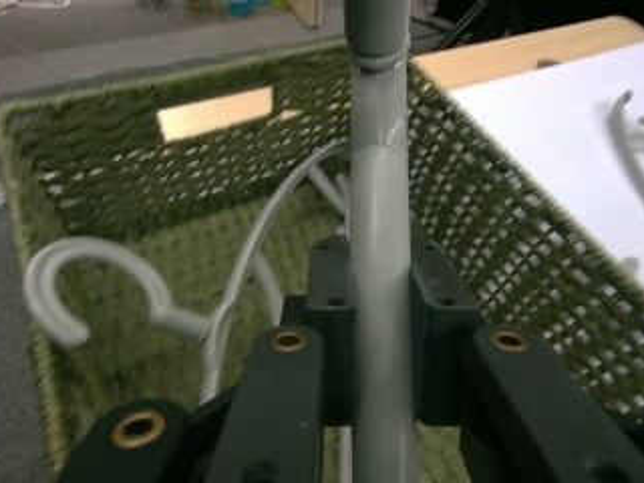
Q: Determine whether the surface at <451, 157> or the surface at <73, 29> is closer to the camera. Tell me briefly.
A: The surface at <451, 157>, it seems.
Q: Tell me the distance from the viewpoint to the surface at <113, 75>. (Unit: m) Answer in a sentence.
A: I'd say 1.519 m.
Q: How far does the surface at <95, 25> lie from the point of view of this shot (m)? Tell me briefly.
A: About 1.685 m.
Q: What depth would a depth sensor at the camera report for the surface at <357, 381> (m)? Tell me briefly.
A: Approximately 0.086 m.
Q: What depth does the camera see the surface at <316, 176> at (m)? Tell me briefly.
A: Maybe 0.338 m.
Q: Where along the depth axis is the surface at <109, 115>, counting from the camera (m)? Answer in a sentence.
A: It's 0.265 m away.
